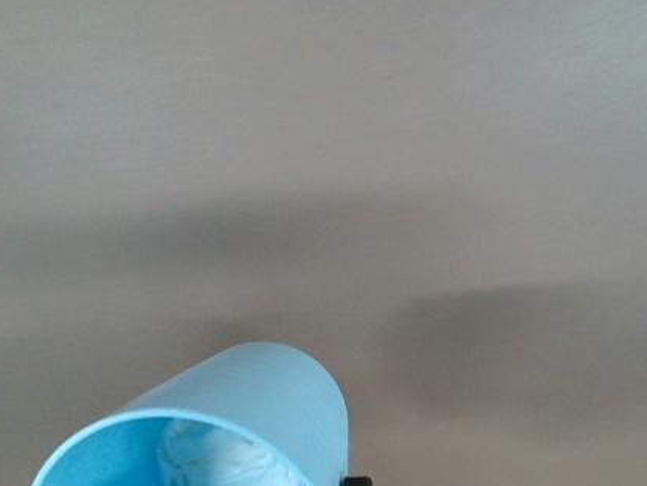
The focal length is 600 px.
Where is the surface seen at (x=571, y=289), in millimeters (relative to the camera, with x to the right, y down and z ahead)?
(113, 21, 263)

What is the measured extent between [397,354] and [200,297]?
10.0cm

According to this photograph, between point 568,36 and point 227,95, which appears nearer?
point 568,36

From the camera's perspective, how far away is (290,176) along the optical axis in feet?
0.915

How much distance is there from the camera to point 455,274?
27.2 centimetres

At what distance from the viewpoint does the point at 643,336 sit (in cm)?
26.0

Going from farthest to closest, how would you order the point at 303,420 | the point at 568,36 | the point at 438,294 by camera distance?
the point at 438,294
the point at 568,36
the point at 303,420

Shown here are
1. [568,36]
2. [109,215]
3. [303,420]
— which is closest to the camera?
[303,420]

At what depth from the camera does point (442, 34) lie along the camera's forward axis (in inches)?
10.04

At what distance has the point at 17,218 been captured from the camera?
1.014ft

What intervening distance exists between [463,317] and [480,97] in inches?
3.89

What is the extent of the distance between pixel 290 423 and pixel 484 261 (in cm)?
14.0

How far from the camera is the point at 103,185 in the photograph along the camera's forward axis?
0.297m

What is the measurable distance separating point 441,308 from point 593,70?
4.77 inches

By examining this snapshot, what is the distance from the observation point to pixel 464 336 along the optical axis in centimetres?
27.6

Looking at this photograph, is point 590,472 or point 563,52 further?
point 590,472

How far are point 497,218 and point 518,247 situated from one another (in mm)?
17

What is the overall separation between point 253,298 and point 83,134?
11.0cm

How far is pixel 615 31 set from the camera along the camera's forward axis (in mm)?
241

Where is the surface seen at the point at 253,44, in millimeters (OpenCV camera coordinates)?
(-30, -86, 271)

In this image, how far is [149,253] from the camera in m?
0.299

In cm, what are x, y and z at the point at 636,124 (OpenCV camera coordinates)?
(13.2, -5.0, 24.6)

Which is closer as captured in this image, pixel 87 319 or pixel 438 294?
pixel 438 294
